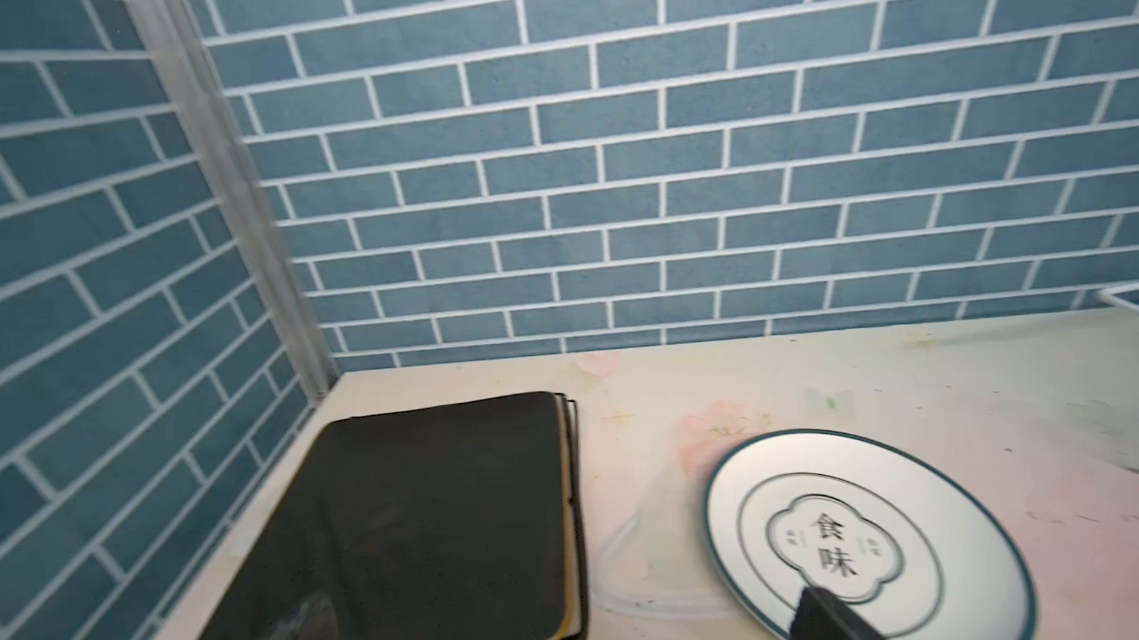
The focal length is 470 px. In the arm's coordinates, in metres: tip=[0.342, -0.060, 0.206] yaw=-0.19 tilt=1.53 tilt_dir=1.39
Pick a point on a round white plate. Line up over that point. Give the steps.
Round white plate: pixel (867, 549)
Going straight down, the gripper lands: below the picture
Offset right in the picture ~ 0.190 m
Offset up in the picture ~ 0.150 m
Picture right, in the arm's axes = (cos(yaw), sin(yaw)) = (cos(-0.19), sin(-0.19)) = (0.982, -0.189)
Picture up, in the arm's axes = (-sin(yaw), cos(yaw)) = (0.189, 0.982)
Move = offset right * picture right + offset up * picture up = 0.190 * (0.982, -0.189) + 0.150 * (0.189, 0.982) = (0.215, 0.111) m
New position = tip + move = (0.342, -0.060) + (0.215, 0.111) = (0.557, 0.051) m
Length of the move = sqrt(0.215**2 + 0.111**2) = 0.242 m
Lined up already (within 0.02 m)? 0.242 >= 0.02, so no
